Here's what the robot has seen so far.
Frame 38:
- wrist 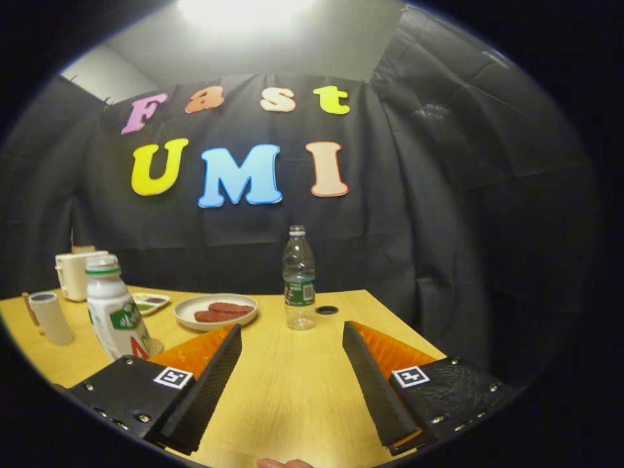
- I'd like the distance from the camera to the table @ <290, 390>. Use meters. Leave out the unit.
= 0.188
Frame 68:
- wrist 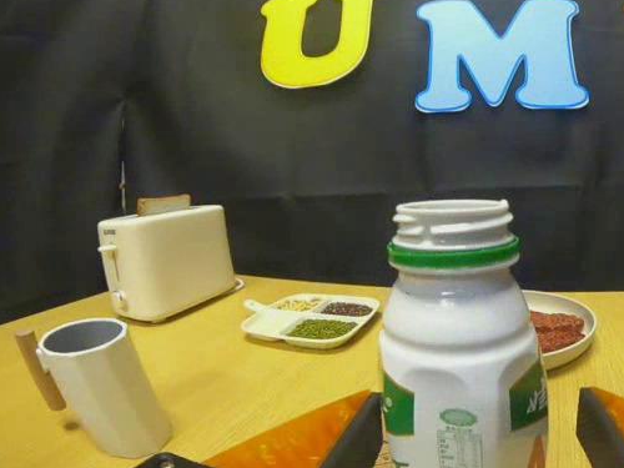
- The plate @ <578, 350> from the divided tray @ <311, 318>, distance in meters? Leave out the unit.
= 0.323
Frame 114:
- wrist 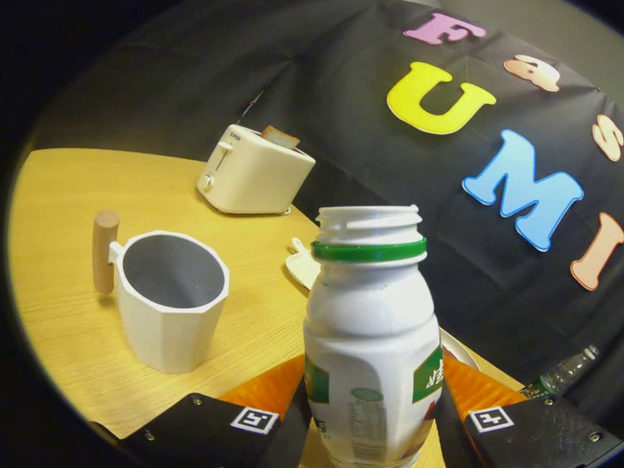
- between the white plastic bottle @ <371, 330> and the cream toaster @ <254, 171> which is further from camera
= cream toaster
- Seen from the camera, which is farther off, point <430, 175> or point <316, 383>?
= point <430, 175>
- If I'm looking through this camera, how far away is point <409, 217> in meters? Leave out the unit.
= 0.084
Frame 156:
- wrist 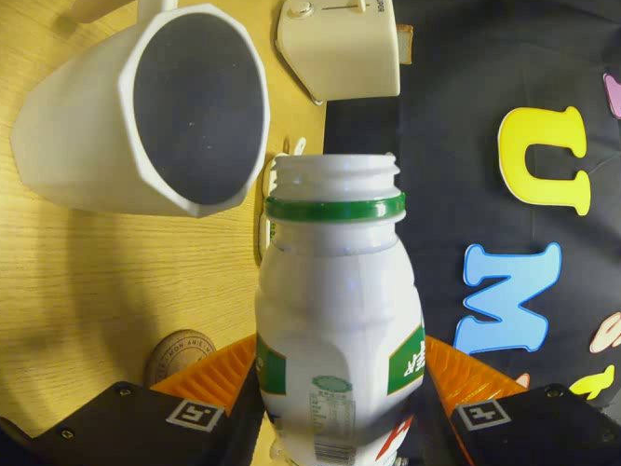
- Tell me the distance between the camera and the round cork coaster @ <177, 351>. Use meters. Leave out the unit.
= 0.217
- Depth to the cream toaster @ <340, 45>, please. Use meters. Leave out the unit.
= 0.340
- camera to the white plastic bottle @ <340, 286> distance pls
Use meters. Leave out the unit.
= 0.082
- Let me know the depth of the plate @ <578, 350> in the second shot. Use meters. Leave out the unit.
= 0.304
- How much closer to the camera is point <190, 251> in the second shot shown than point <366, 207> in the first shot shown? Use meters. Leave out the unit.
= 0.205
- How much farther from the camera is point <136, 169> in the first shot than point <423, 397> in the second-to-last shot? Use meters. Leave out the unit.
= 0.693
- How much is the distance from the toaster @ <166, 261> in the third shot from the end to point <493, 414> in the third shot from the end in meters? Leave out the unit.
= 0.610
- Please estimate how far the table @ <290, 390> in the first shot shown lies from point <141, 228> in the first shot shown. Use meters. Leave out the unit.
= 0.985
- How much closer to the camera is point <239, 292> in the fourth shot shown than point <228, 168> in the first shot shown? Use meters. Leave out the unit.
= 0.482
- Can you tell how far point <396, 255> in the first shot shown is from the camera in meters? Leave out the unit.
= 0.807
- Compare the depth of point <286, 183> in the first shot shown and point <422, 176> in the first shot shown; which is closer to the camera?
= point <422, 176> in the first shot shown
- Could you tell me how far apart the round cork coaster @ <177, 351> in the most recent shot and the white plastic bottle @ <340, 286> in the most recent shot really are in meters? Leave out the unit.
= 0.204
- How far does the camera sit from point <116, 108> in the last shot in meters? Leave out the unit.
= 0.066
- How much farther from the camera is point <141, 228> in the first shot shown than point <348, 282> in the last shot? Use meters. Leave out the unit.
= 0.674
